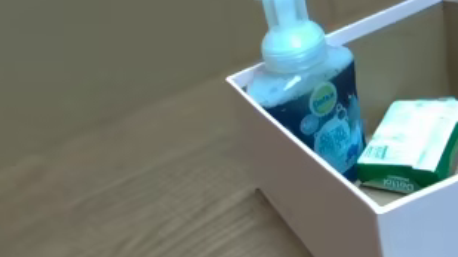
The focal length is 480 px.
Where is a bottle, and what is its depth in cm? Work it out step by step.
Pixel: (301, 88)
Endpoints: (254, 77), (352, 65)
Apparent size = √((352 − 254)² + (77 − 65)²) = 99 px
Real size ≈ 6.6 cm
Depth = focal length × real size ÷ apparent size = 480 × 6.6 ÷ 99 = 32.0 cm
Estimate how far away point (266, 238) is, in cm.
35.0
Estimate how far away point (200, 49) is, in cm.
61.7
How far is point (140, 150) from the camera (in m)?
0.527
